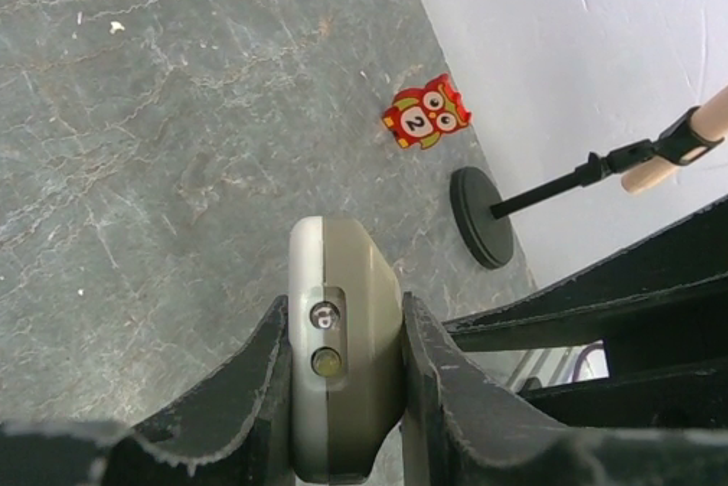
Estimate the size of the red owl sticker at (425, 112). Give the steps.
Actual size ≈ 6.9 cm
Opposite edges: (392, 132), (459, 94)
Size in pixels = √((459 - 392)² + (132 - 94)²) = 77 px
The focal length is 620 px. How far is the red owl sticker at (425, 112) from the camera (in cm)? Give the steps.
Depth = focal length × actual size / size in pixels = 620 × 6.9 / 77 = 55.6 cm
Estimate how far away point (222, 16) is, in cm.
42.2
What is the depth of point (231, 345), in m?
0.334
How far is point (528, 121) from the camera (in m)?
0.798
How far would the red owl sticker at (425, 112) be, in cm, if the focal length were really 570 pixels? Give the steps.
Depth = focal length × actual size / size in pixels = 570 × 6.9 / 77 = 51.1 cm
